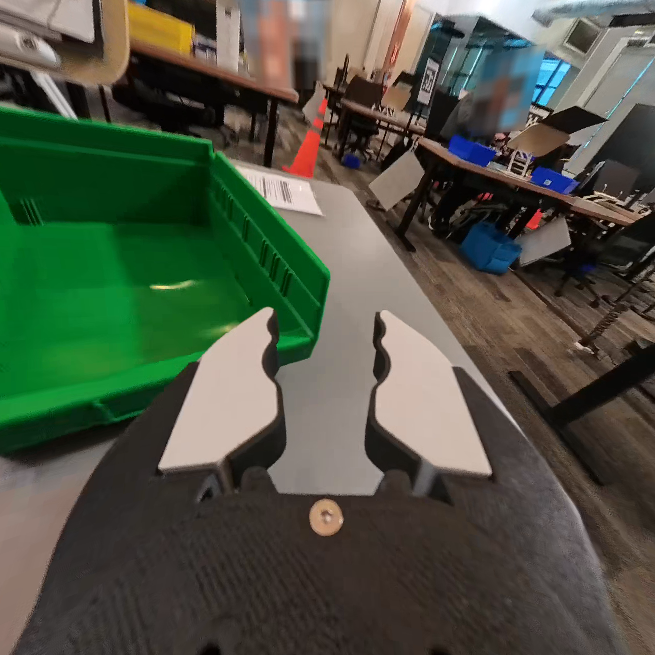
the spot at x=352, y=474 to the spot at x=567, y=527 depth separation	147 millimeters
the spot at x=115, y=410 to the spot at x=273, y=333 depth separation	28 millimeters
the spot at x=207, y=134 to the spot at x=565, y=639 depth separation	2943 millimeters
sensor-to-spot at x=257, y=414 distance	75 millimeters
straight-line distance the spot at x=352, y=474 to the spot at x=257, y=414	155 millimeters
